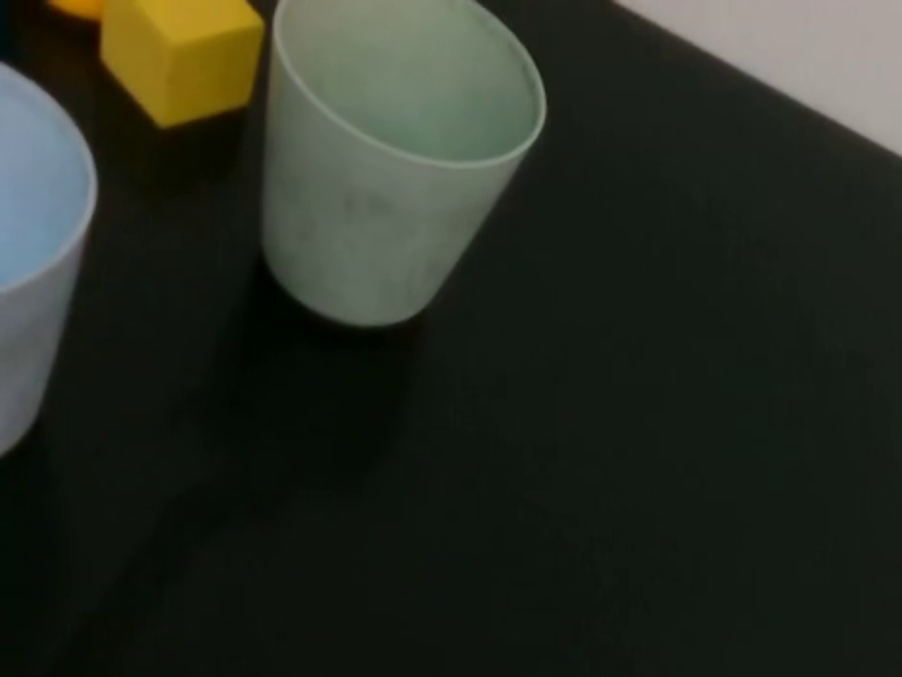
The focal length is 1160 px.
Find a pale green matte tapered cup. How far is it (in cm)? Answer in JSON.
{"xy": [394, 154], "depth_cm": 31.6}
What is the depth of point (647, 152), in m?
0.513
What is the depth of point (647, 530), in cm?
39.3
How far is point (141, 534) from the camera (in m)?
0.316
